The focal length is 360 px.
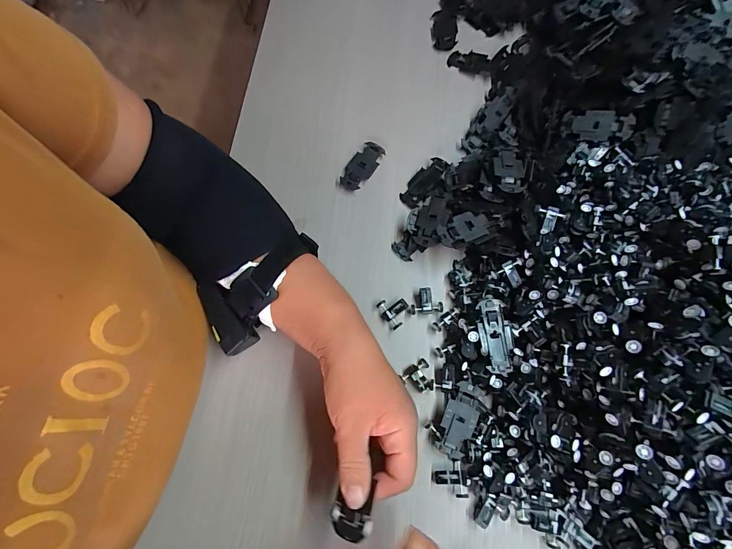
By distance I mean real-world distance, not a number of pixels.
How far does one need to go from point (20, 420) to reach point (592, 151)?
0.502 metres

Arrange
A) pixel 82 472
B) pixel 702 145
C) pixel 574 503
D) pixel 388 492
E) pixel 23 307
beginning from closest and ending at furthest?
pixel 23 307 → pixel 82 472 → pixel 388 492 → pixel 574 503 → pixel 702 145

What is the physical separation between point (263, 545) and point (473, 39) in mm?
610

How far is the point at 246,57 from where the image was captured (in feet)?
4.590

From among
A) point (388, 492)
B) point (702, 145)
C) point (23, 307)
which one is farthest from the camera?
point (702, 145)

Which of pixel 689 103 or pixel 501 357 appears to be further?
pixel 689 103

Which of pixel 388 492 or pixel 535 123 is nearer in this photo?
pixel 388 492

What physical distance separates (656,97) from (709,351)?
0.847 feet

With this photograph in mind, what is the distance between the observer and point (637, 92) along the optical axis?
0.363 m

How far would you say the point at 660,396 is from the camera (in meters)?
0.249

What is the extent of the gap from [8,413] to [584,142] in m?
0.501

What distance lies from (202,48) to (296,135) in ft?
4.071

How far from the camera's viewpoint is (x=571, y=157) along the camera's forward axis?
0.378m

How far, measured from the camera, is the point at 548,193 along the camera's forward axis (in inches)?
14.24

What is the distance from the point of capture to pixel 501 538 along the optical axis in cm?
31.4

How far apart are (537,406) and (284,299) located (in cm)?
23.0

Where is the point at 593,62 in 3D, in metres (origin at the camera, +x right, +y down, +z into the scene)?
(0.247, -0.231, 0.389)

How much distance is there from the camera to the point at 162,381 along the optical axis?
0.858 ft

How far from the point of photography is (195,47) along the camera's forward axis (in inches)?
57.59

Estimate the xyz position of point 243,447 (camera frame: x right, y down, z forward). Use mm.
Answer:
(-121, 171, 353)

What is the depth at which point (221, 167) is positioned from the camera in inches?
12.74

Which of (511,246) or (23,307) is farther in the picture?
(511,246)

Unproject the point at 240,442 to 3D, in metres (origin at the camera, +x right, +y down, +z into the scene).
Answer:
(-0.124, 0.166, 0.354)
